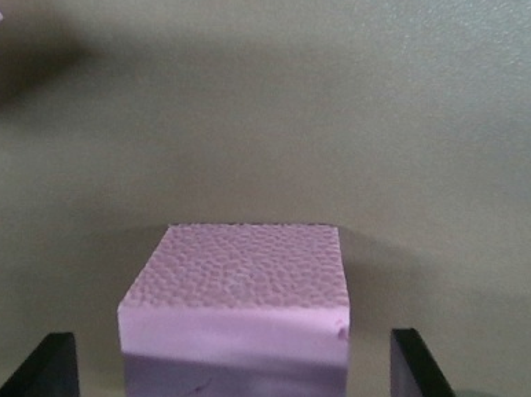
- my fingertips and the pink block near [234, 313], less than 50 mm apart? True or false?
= true
